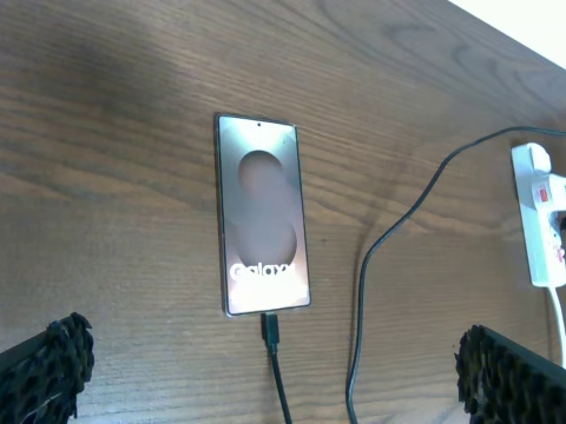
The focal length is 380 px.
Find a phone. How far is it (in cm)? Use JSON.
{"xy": [261, 196], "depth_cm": 32.5}
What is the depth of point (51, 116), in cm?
25.7
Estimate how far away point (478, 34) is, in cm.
58.4
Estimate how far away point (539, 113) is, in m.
0.646
